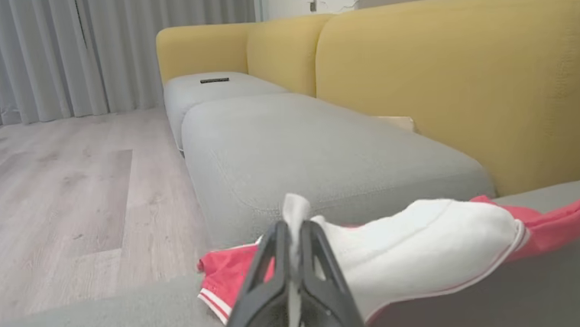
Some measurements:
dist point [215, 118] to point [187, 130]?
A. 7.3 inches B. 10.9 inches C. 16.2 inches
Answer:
A. 7.3 inches
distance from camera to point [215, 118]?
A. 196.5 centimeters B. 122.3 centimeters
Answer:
B. 122.3 centimeters
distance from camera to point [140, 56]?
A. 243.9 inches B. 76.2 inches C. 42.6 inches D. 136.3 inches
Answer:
D. 136.3 inches
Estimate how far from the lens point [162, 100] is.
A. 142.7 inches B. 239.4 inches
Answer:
A. 142.7 inches
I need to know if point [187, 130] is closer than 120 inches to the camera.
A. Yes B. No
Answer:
A. Yes
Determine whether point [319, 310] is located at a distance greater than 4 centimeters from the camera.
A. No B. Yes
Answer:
B. Yes
